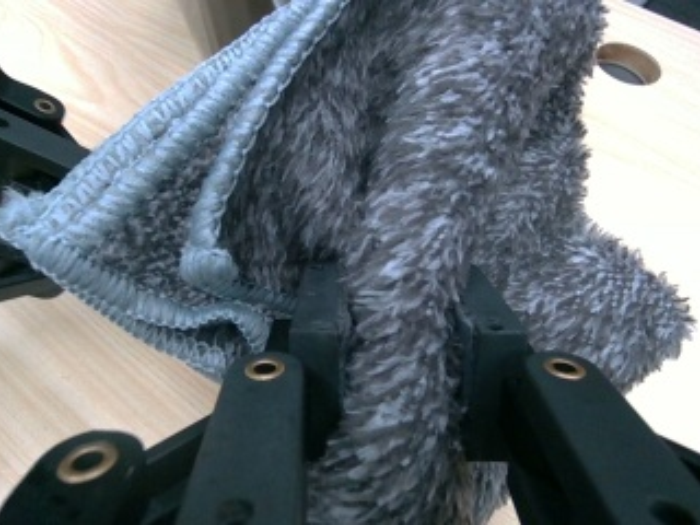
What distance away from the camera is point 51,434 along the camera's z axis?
7.75 inches

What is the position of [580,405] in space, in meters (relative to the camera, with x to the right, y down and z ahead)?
(0.030, 0.019, 0.061)

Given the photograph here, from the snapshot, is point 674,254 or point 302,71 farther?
point 674,254

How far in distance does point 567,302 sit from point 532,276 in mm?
10

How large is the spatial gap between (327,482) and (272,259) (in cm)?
4.2

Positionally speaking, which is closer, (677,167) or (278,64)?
(278,64)

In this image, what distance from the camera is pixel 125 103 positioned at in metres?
0.297

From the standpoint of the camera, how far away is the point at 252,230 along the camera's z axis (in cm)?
9.1

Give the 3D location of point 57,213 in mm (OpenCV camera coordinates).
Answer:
(-50, -8, 80)

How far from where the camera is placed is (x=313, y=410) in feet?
0.247

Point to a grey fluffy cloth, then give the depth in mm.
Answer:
[453,143], 89 mm

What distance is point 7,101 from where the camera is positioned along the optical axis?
5.36 inches

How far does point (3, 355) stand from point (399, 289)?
213 mm

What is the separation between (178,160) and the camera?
8.4 centimetres

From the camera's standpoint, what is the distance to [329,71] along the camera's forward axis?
92mm

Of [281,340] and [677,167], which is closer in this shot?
[281,340]

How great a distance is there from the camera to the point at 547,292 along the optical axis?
118 mm

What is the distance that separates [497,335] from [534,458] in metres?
0.018
